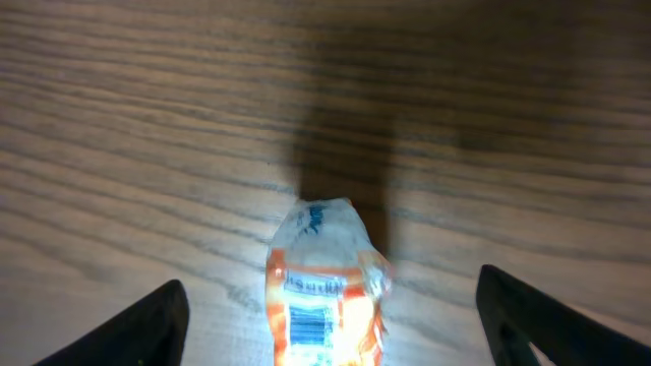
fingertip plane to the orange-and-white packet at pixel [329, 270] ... 0.5 cm
